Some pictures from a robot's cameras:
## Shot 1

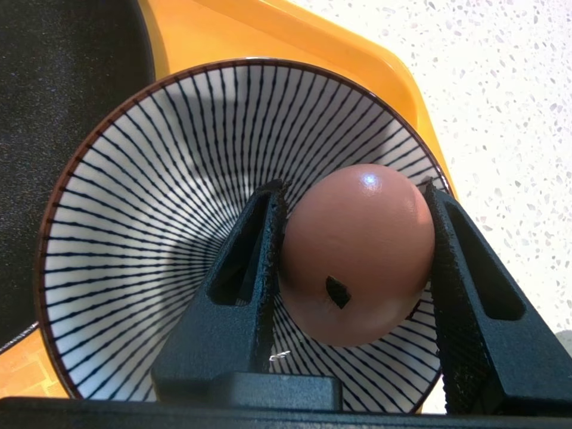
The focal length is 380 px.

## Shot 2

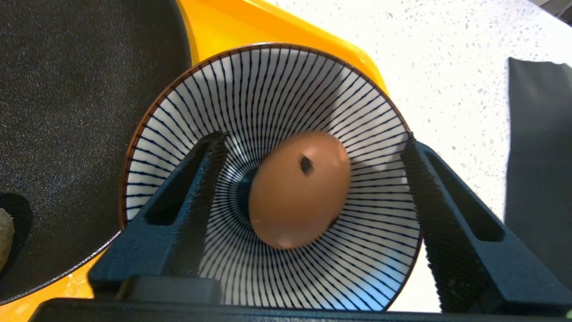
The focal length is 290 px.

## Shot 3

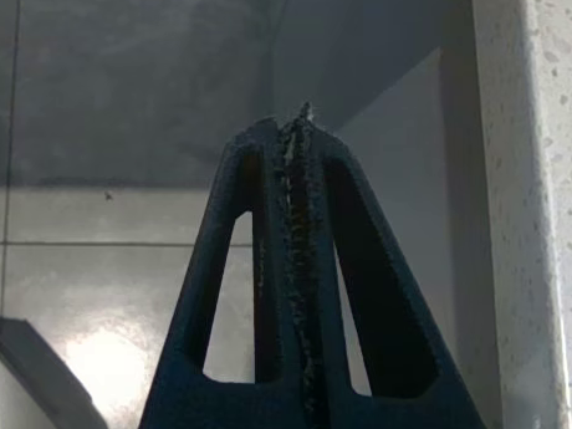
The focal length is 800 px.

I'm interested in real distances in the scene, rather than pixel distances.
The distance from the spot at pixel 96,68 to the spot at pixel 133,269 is 27.9 cm.
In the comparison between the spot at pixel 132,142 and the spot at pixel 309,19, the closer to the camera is the spot at pixel 309,19.
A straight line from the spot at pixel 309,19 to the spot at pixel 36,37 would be 50.5 cm long.
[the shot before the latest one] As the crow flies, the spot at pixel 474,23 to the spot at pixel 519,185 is 13.5 cm.
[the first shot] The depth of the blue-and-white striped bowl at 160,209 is 12.8 cm.
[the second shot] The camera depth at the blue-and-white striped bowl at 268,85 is 10.5 cm.
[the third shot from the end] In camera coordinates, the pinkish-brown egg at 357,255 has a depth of 9.4 cm.
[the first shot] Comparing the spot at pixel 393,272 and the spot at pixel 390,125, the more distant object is the spot at pixel 390,125.
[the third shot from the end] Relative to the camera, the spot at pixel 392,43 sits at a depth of 19.5 cm.
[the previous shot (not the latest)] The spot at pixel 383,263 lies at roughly 11.6 cm from the camera.
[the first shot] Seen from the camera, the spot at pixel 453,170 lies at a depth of 19.3 cm.
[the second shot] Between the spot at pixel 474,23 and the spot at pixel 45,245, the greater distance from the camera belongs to the spot at pixel 474,23.
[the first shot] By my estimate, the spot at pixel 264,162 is 14.1 cm from the camera.
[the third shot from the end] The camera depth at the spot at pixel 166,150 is 12.1 cm.
